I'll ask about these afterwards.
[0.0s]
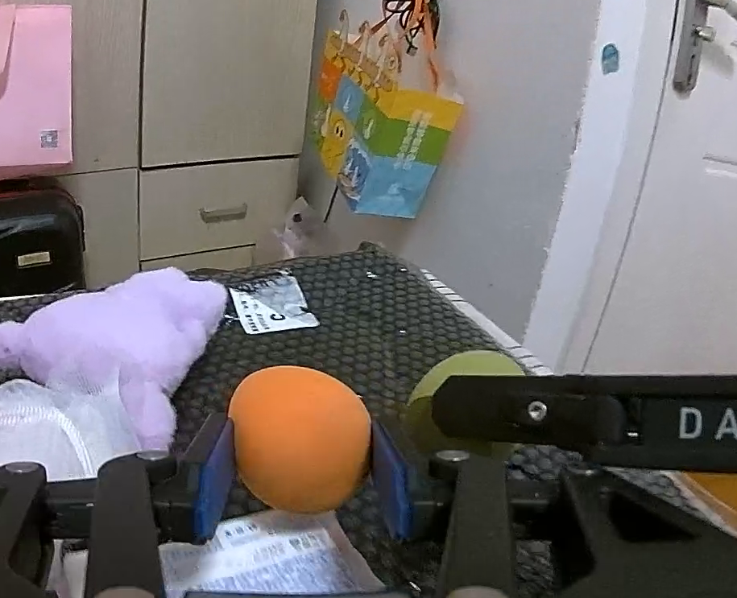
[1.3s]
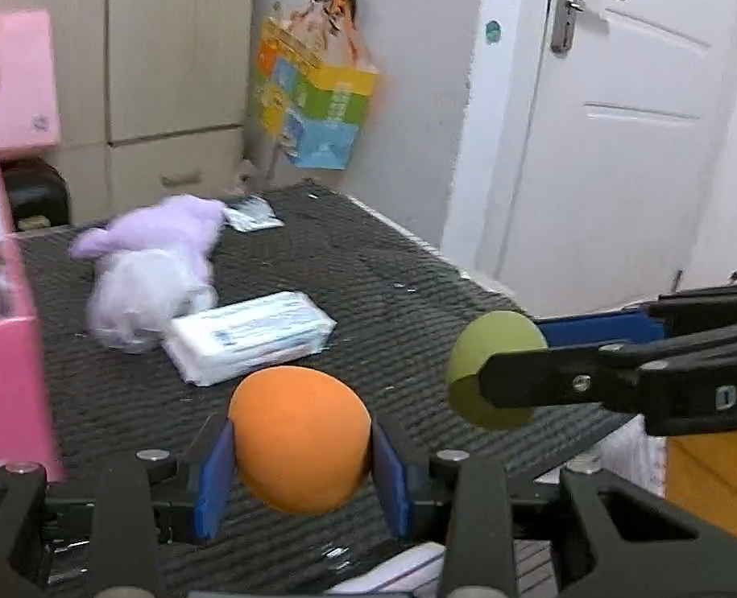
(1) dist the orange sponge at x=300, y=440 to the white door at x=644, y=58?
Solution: 1190 mm.
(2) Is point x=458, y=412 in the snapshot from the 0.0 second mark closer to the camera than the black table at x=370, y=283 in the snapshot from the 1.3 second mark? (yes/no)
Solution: Yes.
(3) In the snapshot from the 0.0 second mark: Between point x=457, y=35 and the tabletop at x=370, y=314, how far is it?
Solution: 619 mm.
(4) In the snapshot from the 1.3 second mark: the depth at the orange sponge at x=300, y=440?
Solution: 139 mm.
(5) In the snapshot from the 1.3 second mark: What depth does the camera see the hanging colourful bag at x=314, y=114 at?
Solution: 977 mm.
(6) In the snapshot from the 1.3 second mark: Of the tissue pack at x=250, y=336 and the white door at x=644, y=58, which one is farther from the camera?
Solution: The white door.
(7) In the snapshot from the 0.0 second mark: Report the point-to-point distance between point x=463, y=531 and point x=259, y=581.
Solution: 98 mm.
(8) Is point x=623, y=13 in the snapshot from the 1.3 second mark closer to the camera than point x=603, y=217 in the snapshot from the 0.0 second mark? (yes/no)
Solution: No.
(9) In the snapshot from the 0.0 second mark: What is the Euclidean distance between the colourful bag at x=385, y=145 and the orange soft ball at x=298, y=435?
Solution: 704 mm.
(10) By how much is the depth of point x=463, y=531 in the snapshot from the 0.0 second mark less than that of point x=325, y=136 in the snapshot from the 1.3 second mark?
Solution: 934 mm.
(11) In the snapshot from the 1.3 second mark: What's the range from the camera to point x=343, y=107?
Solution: 986 mm.
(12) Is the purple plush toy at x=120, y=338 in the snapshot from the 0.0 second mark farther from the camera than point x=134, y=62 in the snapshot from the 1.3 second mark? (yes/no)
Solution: No.
